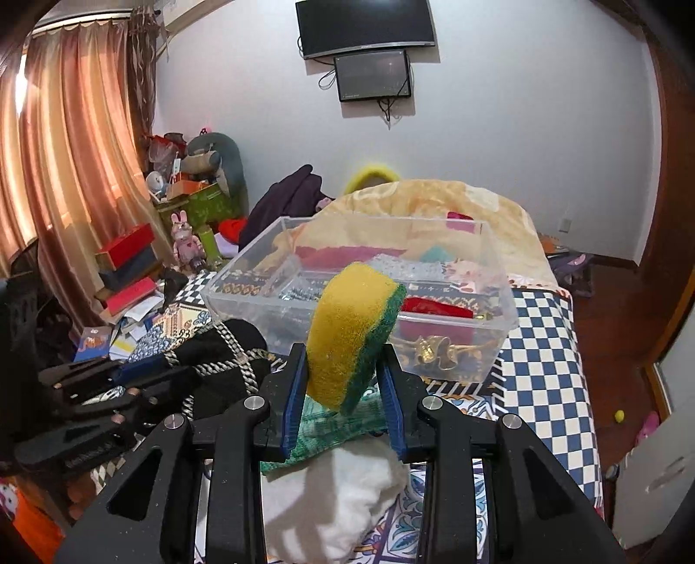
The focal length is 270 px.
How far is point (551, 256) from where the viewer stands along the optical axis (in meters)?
1.075

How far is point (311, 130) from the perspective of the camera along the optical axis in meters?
1.420

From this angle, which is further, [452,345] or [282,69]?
[282,69]

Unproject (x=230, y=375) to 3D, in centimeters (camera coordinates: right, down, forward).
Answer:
(-7.0, 5.7, 15.6)

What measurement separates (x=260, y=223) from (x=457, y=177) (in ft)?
3.742

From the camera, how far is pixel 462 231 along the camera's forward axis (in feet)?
0.884

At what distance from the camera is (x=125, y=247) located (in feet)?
2.805

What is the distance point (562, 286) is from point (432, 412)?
1550mm

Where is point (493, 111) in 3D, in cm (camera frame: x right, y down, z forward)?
(84.2, -96.7, 105.0)

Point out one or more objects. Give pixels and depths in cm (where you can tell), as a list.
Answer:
- green knitted cloth [329, 434]: 13.6 cm
- folded orange blanket [433, 204]: 72.7 cm
- clear plastic bin [500, 313]

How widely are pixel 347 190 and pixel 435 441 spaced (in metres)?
1.638

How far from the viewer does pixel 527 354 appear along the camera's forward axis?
0.197m

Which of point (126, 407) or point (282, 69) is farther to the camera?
point (282, 69)

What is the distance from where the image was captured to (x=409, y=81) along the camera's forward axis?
1057mm

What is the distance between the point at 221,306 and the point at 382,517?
0.684 feet

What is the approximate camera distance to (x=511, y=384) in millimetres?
179

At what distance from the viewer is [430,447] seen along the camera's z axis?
6.1 cm

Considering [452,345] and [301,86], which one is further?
[301,86]
